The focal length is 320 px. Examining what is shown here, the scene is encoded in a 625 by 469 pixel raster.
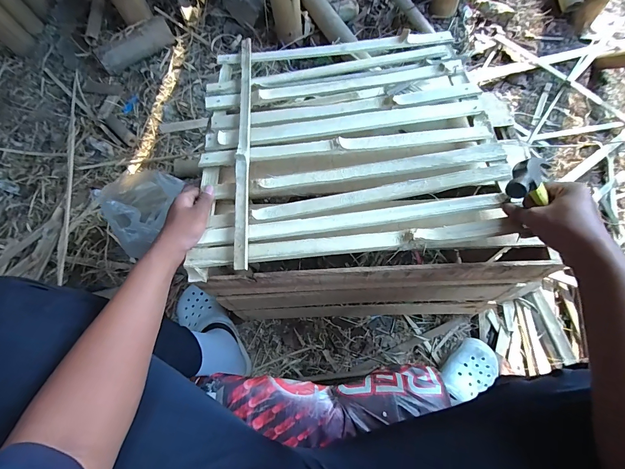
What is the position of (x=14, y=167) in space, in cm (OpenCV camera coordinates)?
(-92.1, -20.8, 98.5)

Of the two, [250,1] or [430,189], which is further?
[250,1]

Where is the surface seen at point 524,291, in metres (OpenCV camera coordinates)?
(0.524, 0.142, 0.787)

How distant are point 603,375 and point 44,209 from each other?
1.251 m

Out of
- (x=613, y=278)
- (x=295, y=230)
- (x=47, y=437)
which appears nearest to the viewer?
(x=47, y=437)

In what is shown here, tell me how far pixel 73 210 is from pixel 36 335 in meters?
0.647

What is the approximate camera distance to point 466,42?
107.8 cm

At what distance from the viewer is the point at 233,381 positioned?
0.533 metres

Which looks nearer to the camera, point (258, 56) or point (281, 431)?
point (281, 431)

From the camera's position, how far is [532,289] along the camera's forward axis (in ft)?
2.586

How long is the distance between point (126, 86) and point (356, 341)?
3.652 ft

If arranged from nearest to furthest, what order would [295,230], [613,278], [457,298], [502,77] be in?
[613,278]
[295,230]
[457,298]
[502,77]

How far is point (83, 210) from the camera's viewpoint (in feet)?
3.034

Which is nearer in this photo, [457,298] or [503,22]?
[457,298]

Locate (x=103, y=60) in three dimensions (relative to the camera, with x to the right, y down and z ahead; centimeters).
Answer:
(-68.4, -56.9, 104.5)

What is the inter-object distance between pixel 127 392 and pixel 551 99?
1.301 m

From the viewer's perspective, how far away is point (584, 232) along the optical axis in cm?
35.5

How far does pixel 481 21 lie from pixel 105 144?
133.0cm

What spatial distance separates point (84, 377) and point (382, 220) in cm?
41.1

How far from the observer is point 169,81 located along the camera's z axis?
3.573ft

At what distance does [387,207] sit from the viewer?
49.4cm

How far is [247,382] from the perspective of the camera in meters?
0.530

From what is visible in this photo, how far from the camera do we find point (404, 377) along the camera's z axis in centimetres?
56.9
